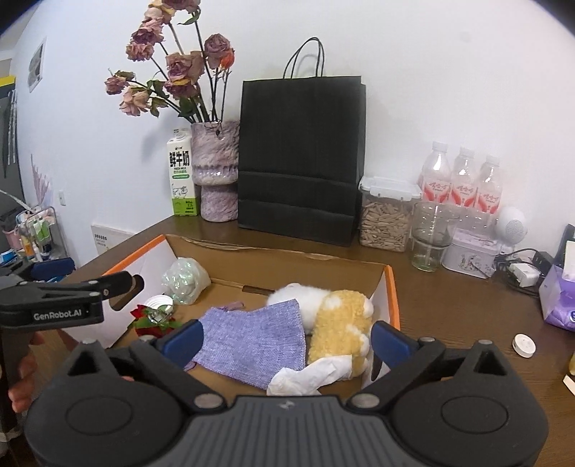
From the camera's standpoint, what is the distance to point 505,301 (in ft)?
1.152

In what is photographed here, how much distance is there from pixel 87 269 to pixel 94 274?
4.0cm

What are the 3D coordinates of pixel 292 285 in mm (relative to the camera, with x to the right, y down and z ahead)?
(5, 31, 319)

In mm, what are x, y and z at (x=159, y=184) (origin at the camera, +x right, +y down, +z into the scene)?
(-433, -255, 806)

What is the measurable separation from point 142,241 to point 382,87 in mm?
628

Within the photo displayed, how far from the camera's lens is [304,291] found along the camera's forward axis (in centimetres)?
29.9

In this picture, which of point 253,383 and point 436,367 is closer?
point 436,367

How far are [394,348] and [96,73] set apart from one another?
132.3 cm

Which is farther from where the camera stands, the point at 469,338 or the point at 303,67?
the point at 303,67

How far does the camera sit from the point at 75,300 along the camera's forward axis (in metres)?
0.135

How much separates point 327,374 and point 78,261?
6.068 feet

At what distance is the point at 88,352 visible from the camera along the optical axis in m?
0.067

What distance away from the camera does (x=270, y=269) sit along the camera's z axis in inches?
14.38

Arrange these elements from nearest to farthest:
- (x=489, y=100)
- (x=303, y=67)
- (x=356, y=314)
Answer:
(x=356, y=314)
(x=489, y=100)
(x=303, y=67)

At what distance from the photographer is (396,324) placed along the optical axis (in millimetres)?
220

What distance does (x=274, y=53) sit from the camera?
19.49 inches

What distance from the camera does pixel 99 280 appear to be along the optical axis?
0.559 feet

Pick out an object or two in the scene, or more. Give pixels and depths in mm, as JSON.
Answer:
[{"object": "white tissue", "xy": [306, 377], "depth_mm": 211}, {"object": "plush toy", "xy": [337, 319], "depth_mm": 254}]
